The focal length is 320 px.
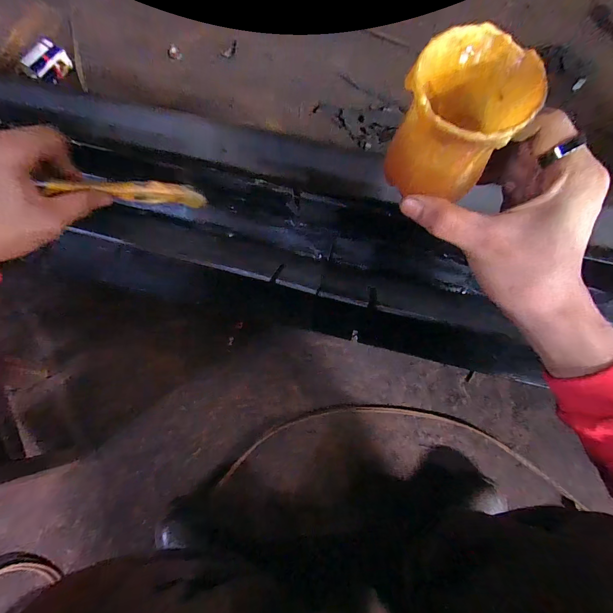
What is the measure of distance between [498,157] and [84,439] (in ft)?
2.336

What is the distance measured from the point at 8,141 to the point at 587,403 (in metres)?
0.418

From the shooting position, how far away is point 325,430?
1.879ft

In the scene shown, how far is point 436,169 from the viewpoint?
177 mm

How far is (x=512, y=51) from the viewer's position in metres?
0.154

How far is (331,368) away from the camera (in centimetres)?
58.8

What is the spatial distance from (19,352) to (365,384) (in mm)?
621

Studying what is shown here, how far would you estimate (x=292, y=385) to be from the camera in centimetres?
58.1

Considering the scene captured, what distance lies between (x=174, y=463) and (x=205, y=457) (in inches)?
2.22

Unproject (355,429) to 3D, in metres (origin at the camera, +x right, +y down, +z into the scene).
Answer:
(0.089, 0.222, 0.573)

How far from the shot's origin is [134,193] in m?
0.306

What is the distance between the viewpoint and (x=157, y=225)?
1.271 feet

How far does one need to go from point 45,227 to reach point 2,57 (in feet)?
2.622

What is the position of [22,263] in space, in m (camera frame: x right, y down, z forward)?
(-0.492, -0.074, 0.553)

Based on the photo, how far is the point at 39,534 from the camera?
0.508 m

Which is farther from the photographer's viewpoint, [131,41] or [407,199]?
[131,41]

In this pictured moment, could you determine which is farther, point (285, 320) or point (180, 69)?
point (180, 69)

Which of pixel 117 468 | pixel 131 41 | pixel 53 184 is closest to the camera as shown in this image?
pixel 53 184

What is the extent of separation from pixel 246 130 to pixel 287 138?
4.9cm

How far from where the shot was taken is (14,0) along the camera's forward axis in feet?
2.192

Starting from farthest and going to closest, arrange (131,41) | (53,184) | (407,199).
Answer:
(131,41) > (53,184) > (407,199)

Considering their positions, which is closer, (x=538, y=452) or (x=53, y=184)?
(x=53, y=184)

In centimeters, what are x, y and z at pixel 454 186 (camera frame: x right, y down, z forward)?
(8.7, -7.0, 18.8)
